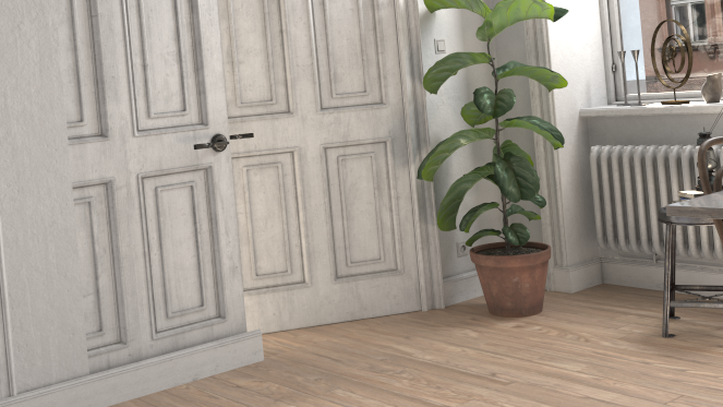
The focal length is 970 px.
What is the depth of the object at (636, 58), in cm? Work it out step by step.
Opposite edges: (637, 49), (638, 105)
True size ≈ 28.9 cm
Apparent size = √((638 − 637)² + (105 − 49)²) = 56 px
Depth = focal length × true size ÷ apparent size = 970 × 28.9 ÷ 56 = 500.6 cm
